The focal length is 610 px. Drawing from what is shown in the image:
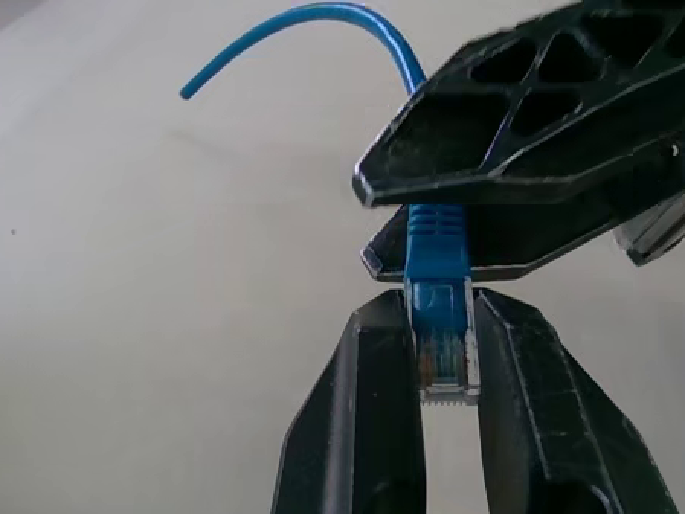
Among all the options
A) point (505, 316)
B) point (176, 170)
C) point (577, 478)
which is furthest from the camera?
point (176, 170)

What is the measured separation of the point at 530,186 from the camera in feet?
0.28

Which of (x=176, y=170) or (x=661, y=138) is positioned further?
(x=176, y=170)

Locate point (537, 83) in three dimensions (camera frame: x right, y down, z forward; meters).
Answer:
(0.028, -0.025, 0.085)

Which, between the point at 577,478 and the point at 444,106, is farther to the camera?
the point at 444,106

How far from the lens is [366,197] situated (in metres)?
0.09

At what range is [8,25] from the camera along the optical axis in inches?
14.92

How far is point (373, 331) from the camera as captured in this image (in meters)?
0.08

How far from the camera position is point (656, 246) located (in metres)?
0.14

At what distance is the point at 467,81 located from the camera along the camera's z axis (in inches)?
3.51

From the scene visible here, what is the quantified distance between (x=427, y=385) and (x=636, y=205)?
0.207ft

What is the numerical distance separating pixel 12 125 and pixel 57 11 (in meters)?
0.14

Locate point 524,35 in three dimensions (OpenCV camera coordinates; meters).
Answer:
(0.027, -0.033, 0.089)

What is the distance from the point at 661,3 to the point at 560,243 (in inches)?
1.78

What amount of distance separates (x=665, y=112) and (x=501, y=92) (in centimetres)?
2.4

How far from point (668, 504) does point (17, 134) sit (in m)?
0.31

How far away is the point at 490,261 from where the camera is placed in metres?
0.11

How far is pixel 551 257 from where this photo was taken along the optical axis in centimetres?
11.7

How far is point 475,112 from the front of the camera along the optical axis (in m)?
0.09

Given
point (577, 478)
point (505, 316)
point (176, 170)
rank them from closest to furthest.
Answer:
point (577, 478) → point (505, 316) → point (176, 170)

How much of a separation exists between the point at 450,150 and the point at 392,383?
0.04 m

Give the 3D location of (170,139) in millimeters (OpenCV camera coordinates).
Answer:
(-81, -55, 292)
